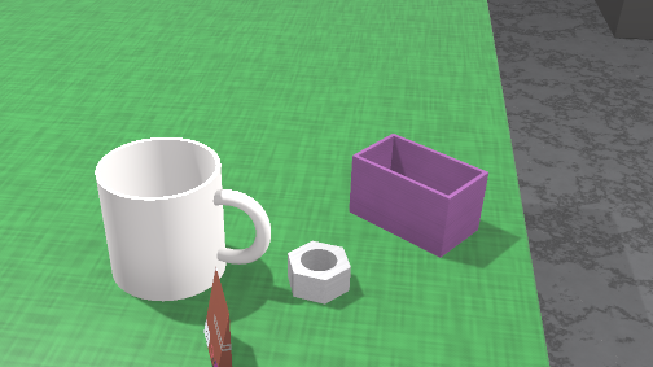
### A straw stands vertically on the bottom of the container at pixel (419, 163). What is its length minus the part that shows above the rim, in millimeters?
47

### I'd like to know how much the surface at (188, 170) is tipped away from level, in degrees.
90

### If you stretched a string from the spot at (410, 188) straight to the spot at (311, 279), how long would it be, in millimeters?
103

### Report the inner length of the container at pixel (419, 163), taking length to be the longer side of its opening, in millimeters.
80

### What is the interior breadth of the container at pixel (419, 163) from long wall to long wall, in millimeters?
43

